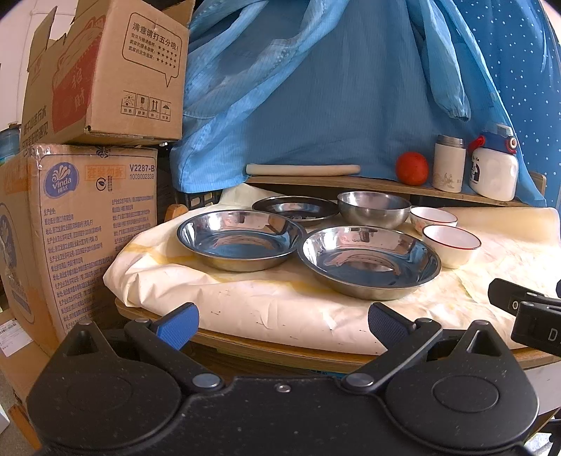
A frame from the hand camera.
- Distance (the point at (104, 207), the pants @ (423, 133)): Not found
- the round wooden tabletop @ (266, 351) camera distance: 19.2 centimetres
- true distance the point at (269, 202) to the wide shallow stainless-steel plate @ (369, 263): 26.5 centimetres
- depth reading for the point at (396, 102): 44.7 centimetres
